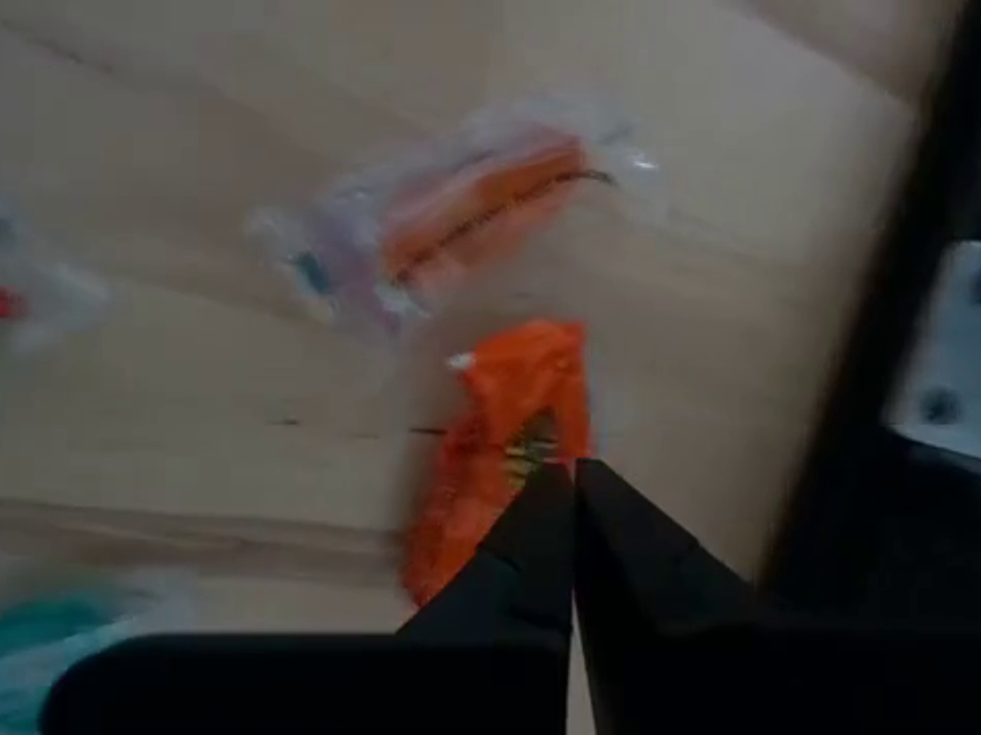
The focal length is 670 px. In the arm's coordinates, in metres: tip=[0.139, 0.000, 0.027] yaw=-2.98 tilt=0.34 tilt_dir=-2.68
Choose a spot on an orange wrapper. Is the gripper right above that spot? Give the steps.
Orange wrapper: at (522, 429)
Spot straight below the gripper: (490, 411)
Gap right in the picture ≈ 0.007 m
Gap up in the picture ≈ -0.005 m
Picture right, in the arm's axes = (cos(yaw), sin(yaw)) = (cos(-2.98), sin(-2.98)) = (-0.987, -0.161)
Picture up, in the arm's axes = (-sin(yaw), cos(yaw)) = (0.161, -0.987)
Move = gap right × picture right + gap up × picture up = 0.007 × (-0.987, -0.161) + (-0.005) × (0.161, -0.987) = (-0.008, 0.004) m
Target = tip + move = (0.139, 0.000) + (-0.008, 0.004) = (0.131, 0.004) m
Distance to move = √((-0.008)² + 0.004²) = 0.009 m
Lined up (within 0.02 m)? 0.009 < 0.02, so yes
